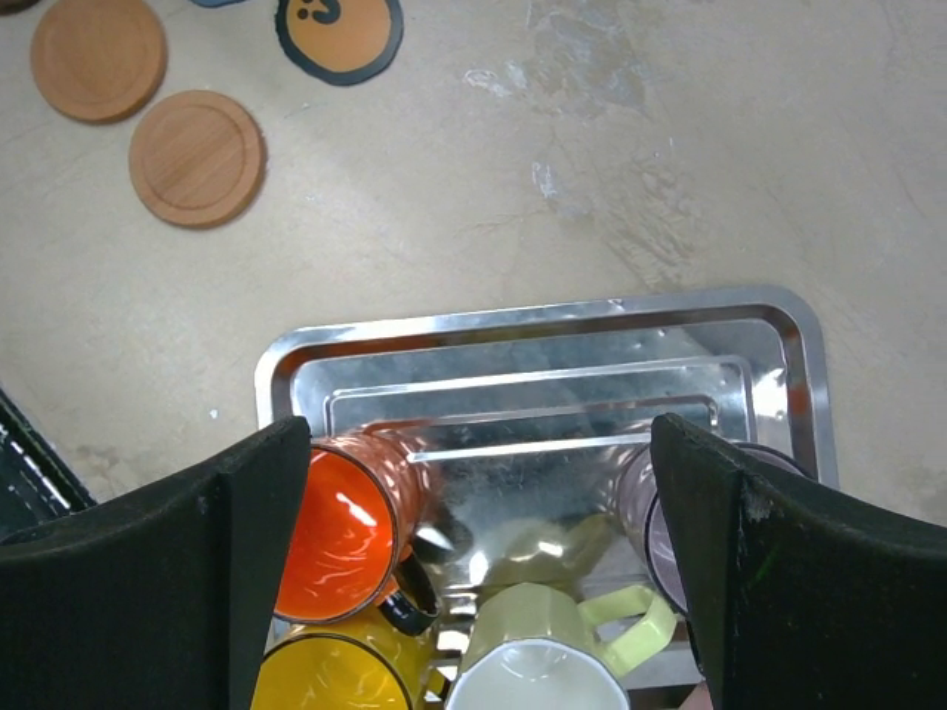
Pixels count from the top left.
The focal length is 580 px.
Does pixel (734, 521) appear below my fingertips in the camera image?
Yes.
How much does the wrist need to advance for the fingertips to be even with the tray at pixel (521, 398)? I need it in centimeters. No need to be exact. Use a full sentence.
Measured along the approach axis, the fingertips are short of the tray at pixel (521, 398) by 13 centimeters.
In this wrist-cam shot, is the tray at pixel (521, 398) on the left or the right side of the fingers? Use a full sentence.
To grasp the tray at pixel (521, 398), the jaws have to slide right.
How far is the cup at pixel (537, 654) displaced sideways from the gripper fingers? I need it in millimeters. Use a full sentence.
The horizontal offset in the image from the tool tip to the cup at pixel (537, 654) is 25 millimeters right.
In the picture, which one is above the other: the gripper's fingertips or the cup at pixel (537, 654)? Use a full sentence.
The gripper's fingertips appear above the cup at pixel (537, 654) in the picture.
